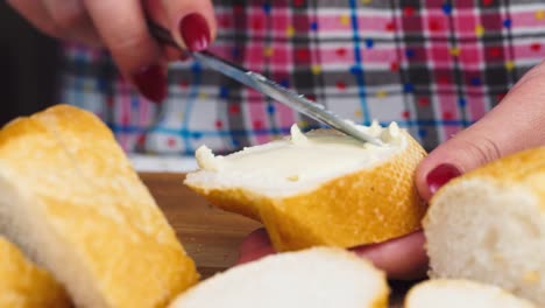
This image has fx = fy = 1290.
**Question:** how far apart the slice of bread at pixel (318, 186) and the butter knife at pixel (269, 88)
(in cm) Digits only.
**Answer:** 5.8

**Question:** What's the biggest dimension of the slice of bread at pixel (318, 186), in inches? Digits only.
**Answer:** 3.2

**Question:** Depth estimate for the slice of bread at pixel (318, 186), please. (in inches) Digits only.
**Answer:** 17.6

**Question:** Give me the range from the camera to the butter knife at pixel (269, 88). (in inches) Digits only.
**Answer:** 19.3

